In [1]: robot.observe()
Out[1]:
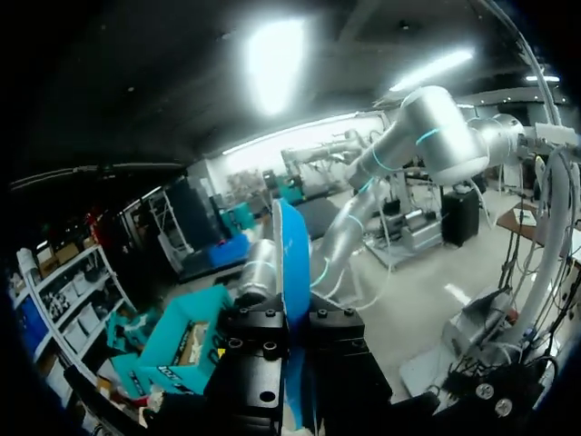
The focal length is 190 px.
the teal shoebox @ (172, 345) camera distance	1.7ft.
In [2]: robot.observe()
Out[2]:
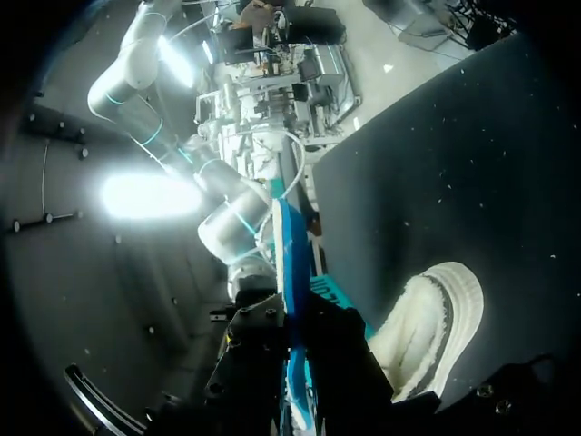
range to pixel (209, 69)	11.8ft.
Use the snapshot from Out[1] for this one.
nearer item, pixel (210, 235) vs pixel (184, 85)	Pixel (210, 235).
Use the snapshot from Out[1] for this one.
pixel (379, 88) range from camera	13.1ft.
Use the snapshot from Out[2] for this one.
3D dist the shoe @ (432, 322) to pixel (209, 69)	20.1ft.
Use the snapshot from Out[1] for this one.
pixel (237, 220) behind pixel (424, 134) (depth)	5.8ft.
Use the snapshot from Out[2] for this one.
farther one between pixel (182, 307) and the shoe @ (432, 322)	Pixel (182, 307).
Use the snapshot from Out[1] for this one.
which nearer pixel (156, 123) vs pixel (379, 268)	Pixel (379, 268).
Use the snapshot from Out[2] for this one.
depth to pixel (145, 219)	8.4ft.
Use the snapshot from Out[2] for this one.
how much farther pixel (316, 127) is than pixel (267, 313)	8.6ft.
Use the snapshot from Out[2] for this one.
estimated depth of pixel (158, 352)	6.4ft.
